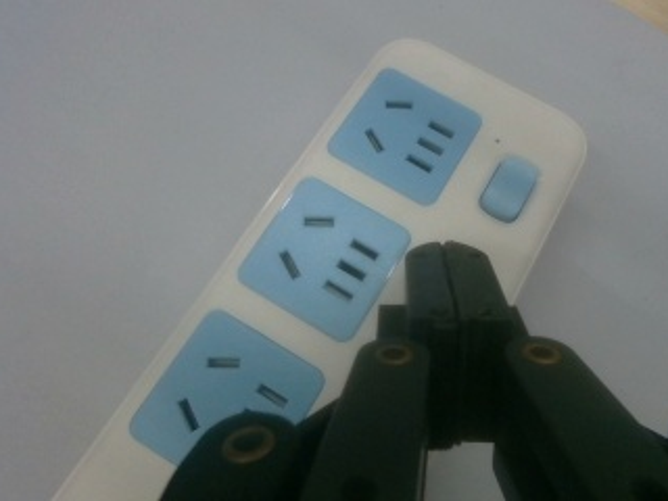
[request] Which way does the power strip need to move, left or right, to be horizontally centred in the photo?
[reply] Left
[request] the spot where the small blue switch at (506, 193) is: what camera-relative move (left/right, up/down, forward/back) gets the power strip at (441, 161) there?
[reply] Right 1.8 cm; down 0.9 cm; back 0.3 cm
